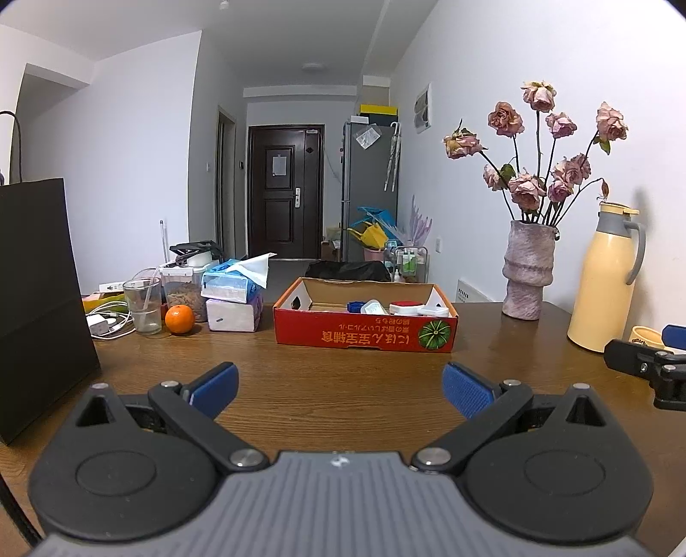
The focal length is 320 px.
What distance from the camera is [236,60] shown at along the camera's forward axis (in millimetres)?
3014

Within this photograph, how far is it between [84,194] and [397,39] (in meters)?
3.473

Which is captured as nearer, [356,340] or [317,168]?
[356,340]

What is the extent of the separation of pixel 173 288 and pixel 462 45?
76.39 inches

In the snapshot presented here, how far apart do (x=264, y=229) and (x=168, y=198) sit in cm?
238.5

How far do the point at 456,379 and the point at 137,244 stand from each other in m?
3.232

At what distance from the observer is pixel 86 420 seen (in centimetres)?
6.5

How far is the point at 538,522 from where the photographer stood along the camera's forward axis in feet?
0.115

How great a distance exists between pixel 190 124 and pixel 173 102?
0.315 meters

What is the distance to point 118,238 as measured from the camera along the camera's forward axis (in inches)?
101.49

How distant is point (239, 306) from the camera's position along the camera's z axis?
2.009 feet

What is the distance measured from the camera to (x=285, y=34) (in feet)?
8.124

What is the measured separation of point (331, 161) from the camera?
4.716m

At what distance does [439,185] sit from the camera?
2.027m

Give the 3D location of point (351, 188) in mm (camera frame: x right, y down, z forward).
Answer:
(102, -984, 3146)

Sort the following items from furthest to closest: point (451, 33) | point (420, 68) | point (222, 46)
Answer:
point (222, 46) > point (420, 68) > point (451, 33)

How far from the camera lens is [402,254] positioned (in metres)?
2.174

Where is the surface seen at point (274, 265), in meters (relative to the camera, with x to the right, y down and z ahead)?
(-0.978, -0.297, 4.653)

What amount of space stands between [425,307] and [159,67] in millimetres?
3257

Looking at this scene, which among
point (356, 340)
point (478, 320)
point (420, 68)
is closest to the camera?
point (356, 340)

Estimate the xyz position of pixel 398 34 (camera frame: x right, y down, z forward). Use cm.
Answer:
(52.7, -231.5, 224.7)

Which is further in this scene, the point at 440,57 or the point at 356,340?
the point at 440,57

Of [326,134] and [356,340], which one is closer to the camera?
[356,340]
